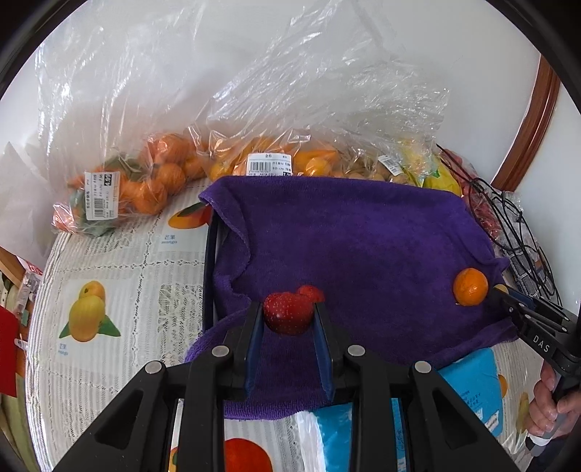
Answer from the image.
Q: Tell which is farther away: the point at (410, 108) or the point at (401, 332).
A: point at (410, 108)
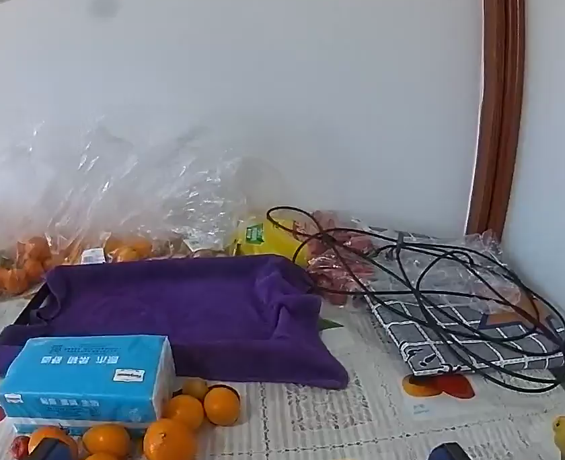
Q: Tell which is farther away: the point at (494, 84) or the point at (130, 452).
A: point at (494, 84)
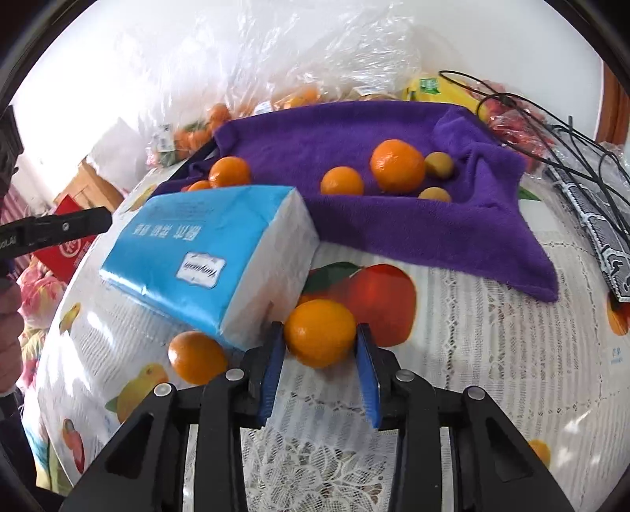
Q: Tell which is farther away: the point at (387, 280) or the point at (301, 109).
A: point at (301, 109)
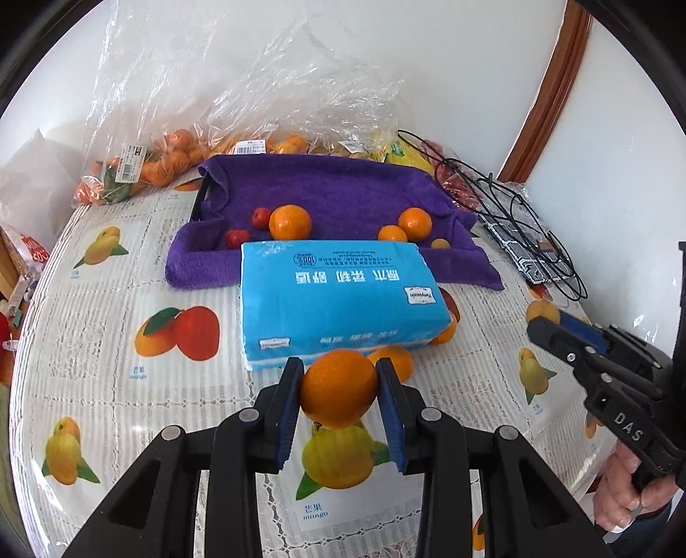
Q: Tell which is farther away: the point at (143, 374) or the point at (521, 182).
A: point at (521, 182)
